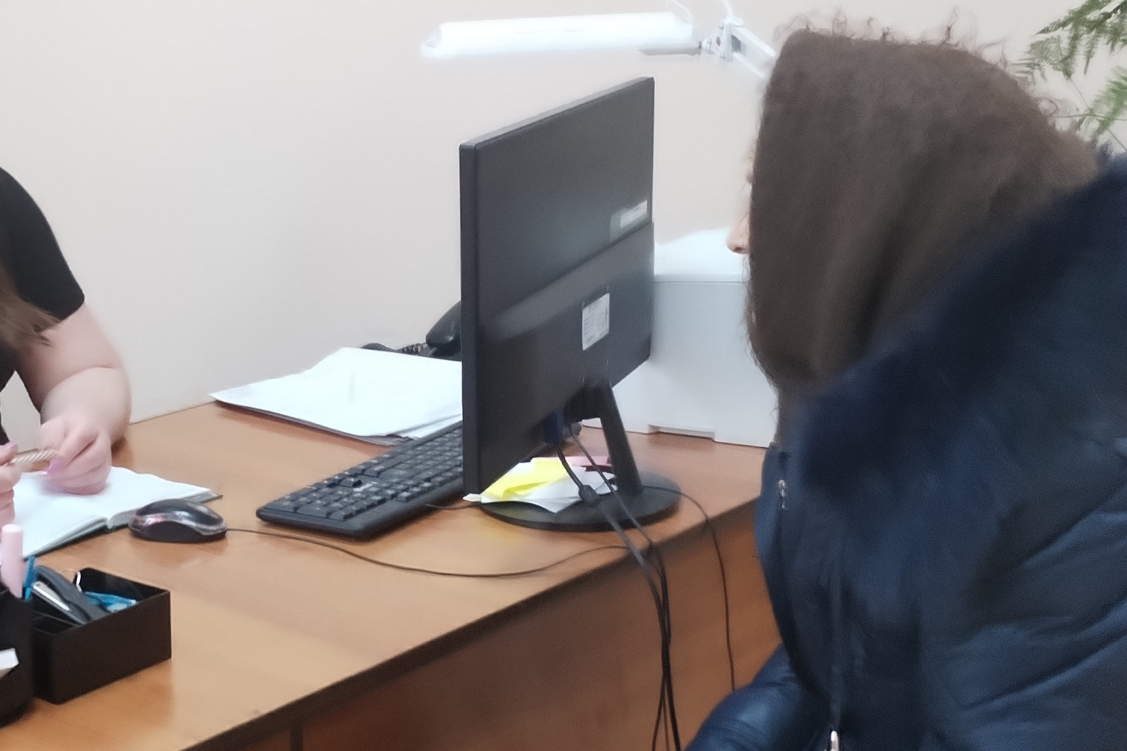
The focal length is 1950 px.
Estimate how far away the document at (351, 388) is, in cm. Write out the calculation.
Edges: (216, 392), (458, 421)
Real size: about 29.3 cm
Size in the image = sqrt((458 - 216)^2 + (421 - 392)^2) = 244 px
Depth = focal length * real size / size in the image = 1950 * 29.3 / 244 = 234.2 cm
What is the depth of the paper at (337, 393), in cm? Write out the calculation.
Edges: (220, 390), (459, 421)
Real size: about 29.0 cm
Size in the image = sqrt((459 - 220)^2 + (421 - 390)^2) = 241 px
Depth = focal length * real size / size in the image = 1950 * 29.0 / 241 = 234.6 cm
